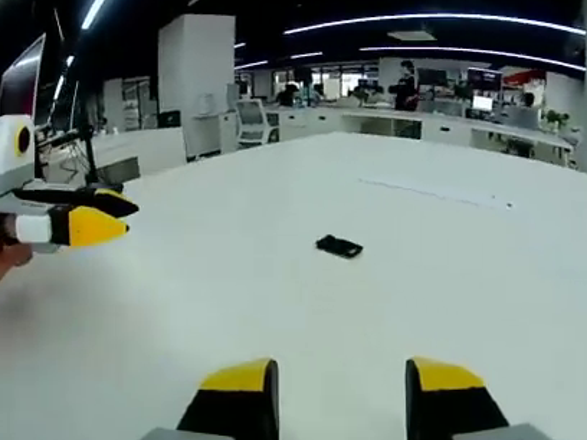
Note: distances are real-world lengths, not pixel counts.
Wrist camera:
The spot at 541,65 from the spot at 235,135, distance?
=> Straight line: 17.0 feet.
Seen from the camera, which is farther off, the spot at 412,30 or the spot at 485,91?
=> It would be the spot at 412,30.
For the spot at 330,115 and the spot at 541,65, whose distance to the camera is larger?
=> The spot at 541,65 is the farther one.
